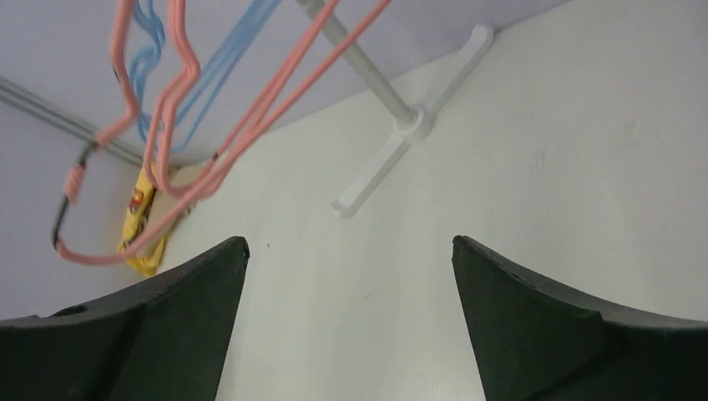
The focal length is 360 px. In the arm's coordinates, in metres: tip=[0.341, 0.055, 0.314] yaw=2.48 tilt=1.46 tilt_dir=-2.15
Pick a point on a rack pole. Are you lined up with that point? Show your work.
Rack pole: at (335, 32)
Spot straight below the gripper: (517, 346)
Error right in the image ≈ -0.078 m
Error up in the image ≈ 0.312 m
Image right, in the arm's axes = (cos(yaw), sin(yaw)) = (cos(2.48), sin(2.48)) = (-0.789, 0.614)
Image up, in the arm's axes = (-sin(yaw), cos(yaw)) = (-0.614, -0.789)
Move = error right × image right + error up × image up = -0.078 × (-0.789, 0.614) + 0.312 × (-0.614, -0.789) = (-0.130, -0.294) m
Goal = tip + move = (0.341, 0.055) + (-0.130, -0.294) = (0.211, -0.239) m
Distance to move = √((-0.130)² + (-0.294)²) = 0.321 m
Lined up (within 0.02 m)? 0.321 ≥ 0.02, so no
